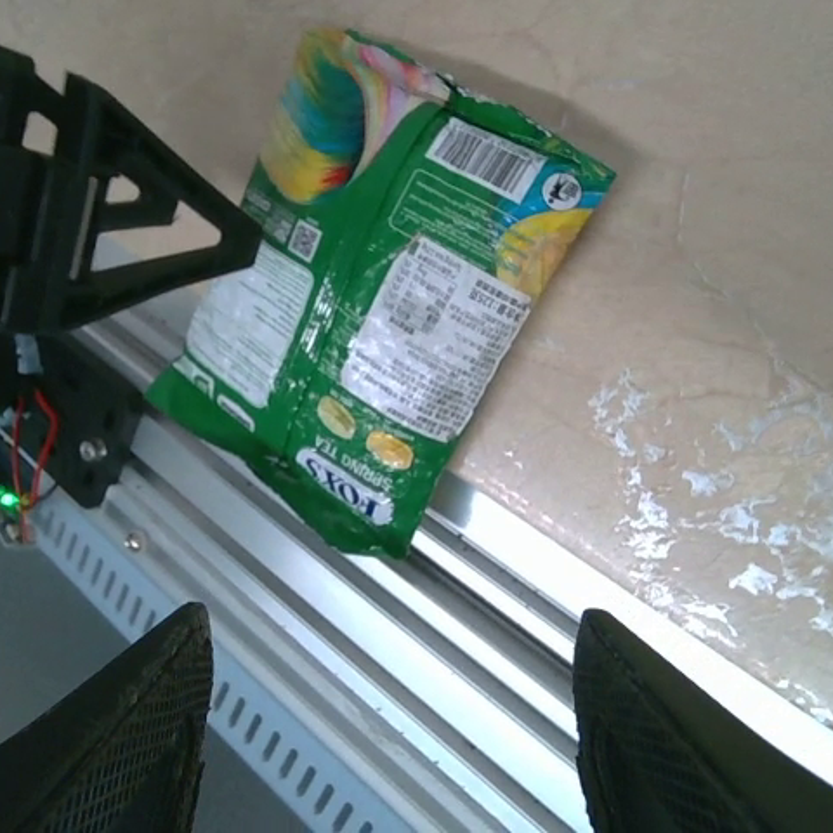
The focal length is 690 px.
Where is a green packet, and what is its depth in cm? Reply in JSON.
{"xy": [419, 209], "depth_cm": 22.4}
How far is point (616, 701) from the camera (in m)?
0.078
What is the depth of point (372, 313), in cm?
23.5
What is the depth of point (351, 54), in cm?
24.0
